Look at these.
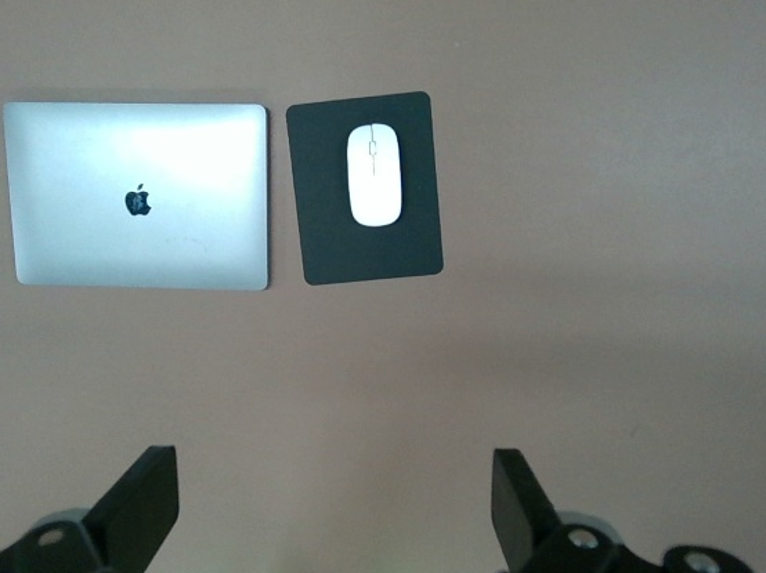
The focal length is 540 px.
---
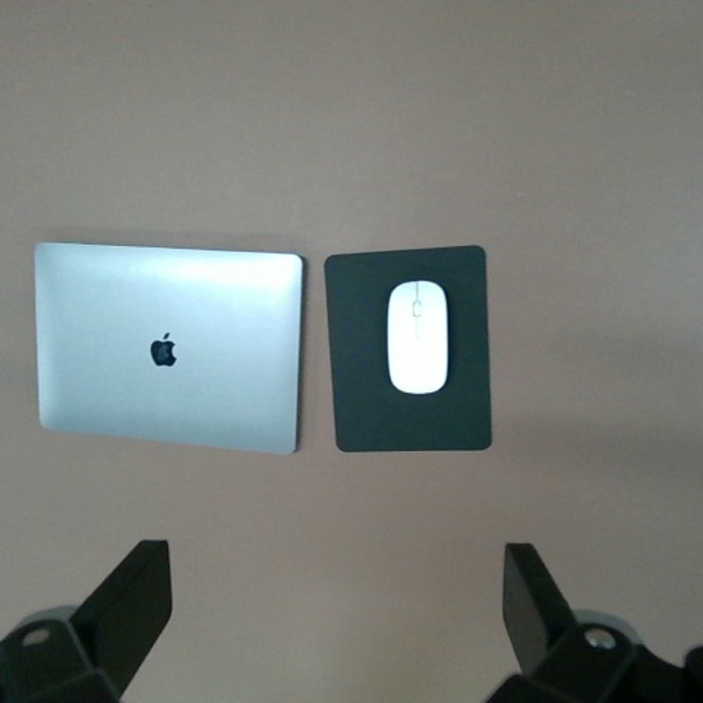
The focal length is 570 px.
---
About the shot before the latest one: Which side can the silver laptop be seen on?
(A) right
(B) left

(B) left

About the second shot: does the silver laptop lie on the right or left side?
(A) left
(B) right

(A) left

